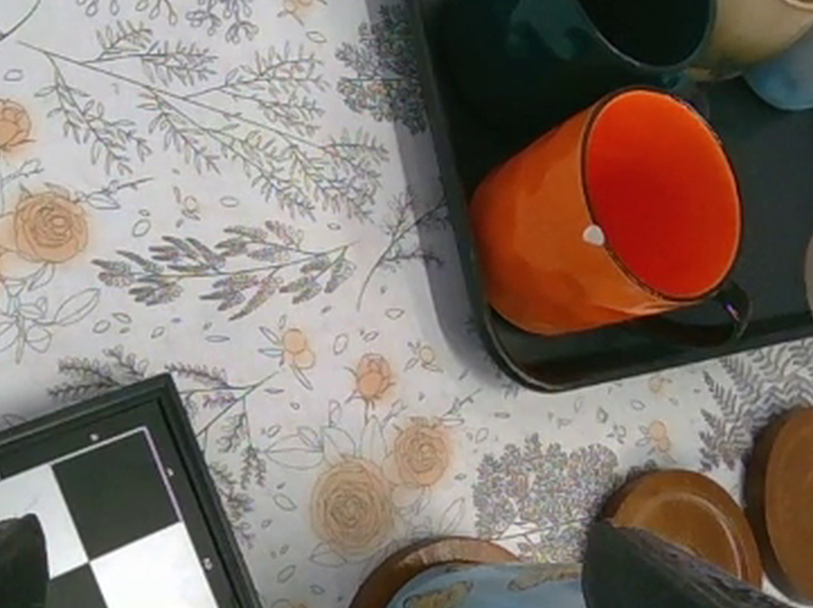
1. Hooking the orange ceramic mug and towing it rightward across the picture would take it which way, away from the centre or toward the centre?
Away from the centre.
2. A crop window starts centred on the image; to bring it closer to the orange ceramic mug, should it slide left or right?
Right.
